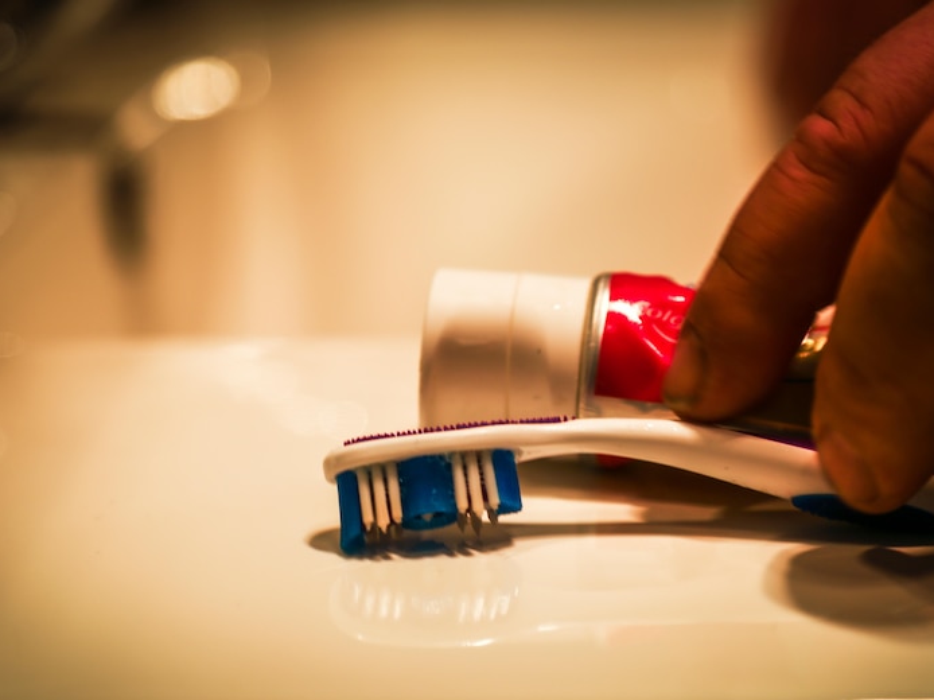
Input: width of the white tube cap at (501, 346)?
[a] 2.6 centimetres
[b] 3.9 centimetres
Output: [a] 2.6 centimetres
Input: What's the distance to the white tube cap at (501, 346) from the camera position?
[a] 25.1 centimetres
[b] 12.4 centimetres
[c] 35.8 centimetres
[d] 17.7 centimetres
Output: [a] 25.1 centimetres
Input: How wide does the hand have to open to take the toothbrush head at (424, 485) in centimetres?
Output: 1.5 centimetres
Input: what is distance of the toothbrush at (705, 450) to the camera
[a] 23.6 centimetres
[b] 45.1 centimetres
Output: [a] 23.6 centimetres
